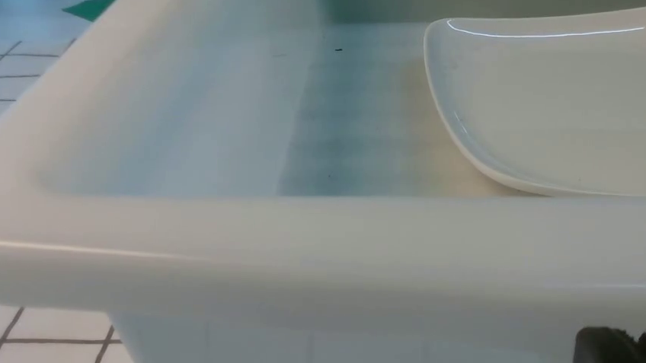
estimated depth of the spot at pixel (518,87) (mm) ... 456
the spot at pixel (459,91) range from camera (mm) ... 450
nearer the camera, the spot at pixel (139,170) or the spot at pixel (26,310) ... spot at pixel (139,170)
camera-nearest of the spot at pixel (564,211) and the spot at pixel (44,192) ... spot at pixel (564,211)
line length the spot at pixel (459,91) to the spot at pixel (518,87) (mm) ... 42
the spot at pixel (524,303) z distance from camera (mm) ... 110
